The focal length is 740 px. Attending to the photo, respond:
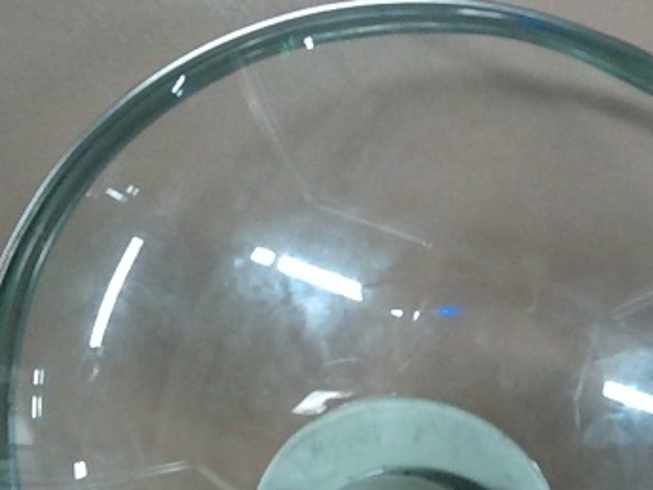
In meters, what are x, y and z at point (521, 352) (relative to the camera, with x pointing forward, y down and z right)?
(0.245, 0.037, 0.067)

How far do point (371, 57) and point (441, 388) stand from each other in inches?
4.40

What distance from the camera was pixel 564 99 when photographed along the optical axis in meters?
0.220

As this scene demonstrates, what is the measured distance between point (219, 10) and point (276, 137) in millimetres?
44

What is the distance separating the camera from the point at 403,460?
0.504 ft

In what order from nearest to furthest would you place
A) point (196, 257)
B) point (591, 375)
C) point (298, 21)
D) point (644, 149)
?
point (298, 21)
point (644, 149)
point (591, 375)
point (196, 257)

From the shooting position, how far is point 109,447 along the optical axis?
275 mm

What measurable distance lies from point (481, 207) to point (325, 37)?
0.077 metres

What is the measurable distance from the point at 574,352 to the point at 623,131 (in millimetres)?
76

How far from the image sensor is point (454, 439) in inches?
6.06

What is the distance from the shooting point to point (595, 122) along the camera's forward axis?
0.219 meters

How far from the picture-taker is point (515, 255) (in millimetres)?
237

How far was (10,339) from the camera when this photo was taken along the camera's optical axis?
8.12 inches

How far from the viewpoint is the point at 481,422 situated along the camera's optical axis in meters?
0.156

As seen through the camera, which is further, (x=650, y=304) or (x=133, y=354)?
(x=133, y=354)

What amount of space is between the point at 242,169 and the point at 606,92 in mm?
120

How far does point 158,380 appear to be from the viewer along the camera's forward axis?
27.1cm

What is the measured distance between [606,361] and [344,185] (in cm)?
10.7

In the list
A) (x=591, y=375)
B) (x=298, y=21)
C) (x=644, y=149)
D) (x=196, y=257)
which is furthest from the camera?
(x=196, y=257)

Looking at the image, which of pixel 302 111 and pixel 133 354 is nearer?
pixel 302 111

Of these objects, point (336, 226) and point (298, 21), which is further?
point (336, 226)

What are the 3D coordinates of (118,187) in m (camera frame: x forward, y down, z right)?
(0.252, -0.018, -0.066)

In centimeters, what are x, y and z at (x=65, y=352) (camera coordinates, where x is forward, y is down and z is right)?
(26.7, 3.8, -8.9)
